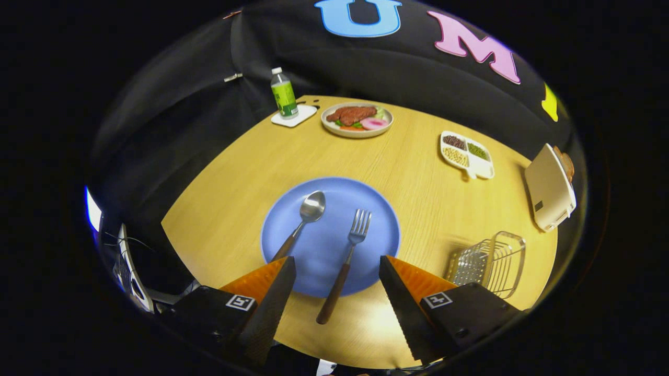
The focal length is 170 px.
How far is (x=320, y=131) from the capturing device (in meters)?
0.447

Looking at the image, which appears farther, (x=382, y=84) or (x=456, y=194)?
(x=382, y=84)

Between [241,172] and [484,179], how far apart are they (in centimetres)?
58.6

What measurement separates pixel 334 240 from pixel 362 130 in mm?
332

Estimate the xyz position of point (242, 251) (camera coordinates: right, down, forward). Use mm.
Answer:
(-164, 111, 245)

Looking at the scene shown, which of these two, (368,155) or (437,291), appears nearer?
(437,291)

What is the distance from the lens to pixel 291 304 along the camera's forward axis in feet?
0.630

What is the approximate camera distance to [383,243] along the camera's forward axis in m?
0.235

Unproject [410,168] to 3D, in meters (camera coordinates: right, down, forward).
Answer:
(0.150, -0.064, 0.333)

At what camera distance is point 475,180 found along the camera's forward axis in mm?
298

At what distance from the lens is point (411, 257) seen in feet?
0.730

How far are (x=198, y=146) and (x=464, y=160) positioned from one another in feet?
3.544

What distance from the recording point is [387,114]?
45.4 cm

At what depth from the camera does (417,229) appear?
24.9 centimetres

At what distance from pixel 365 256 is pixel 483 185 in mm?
325

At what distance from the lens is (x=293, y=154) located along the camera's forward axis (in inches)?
15.33
